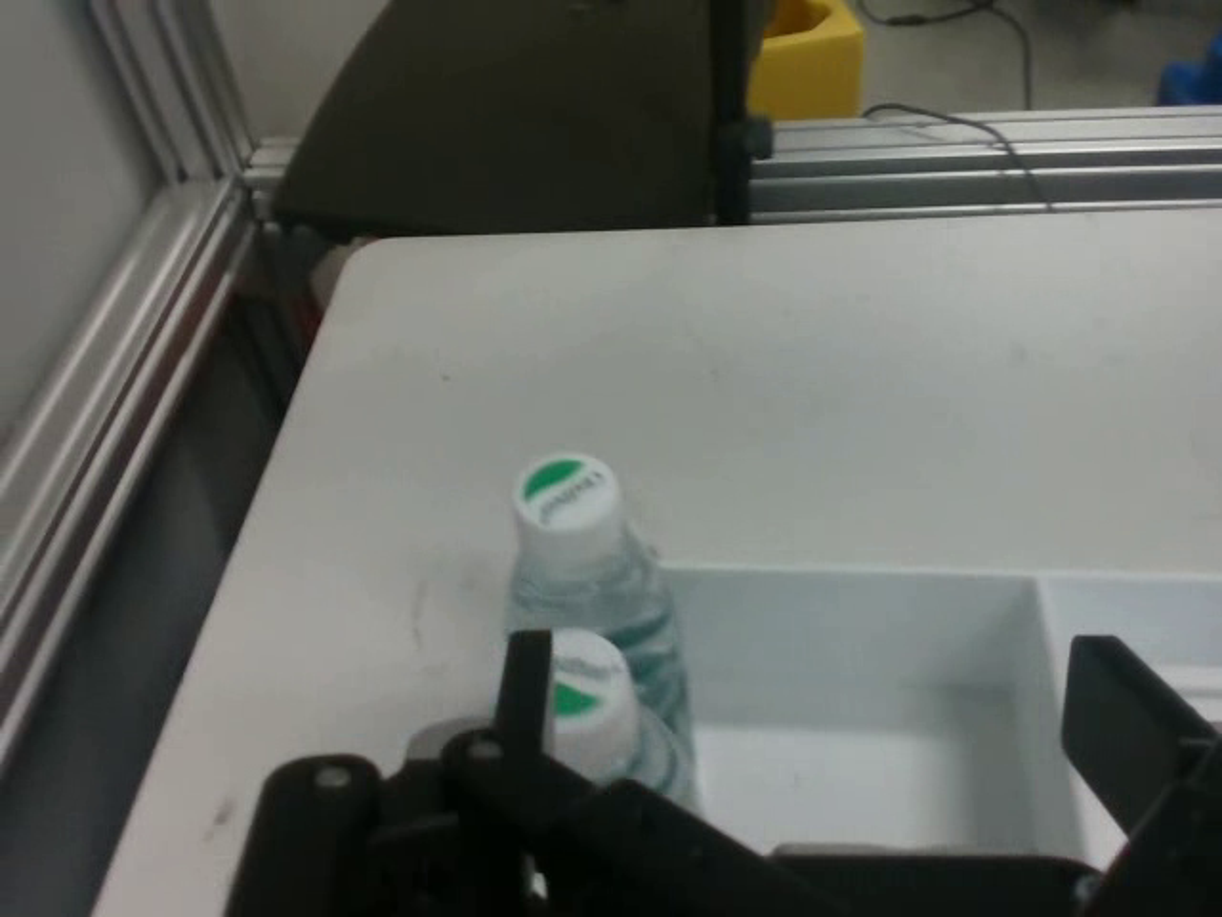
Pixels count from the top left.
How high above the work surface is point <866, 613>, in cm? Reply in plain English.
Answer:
Its height is 5.2 cm.
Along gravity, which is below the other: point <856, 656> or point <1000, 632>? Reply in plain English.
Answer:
It's point <856, 656>.
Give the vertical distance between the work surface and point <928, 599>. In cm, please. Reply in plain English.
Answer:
Its height is 6.3 cm.
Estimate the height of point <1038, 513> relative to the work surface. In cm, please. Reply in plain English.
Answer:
Its height is 0.0 cm.
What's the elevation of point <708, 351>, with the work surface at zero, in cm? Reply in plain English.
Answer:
It's 0.0 cm up.
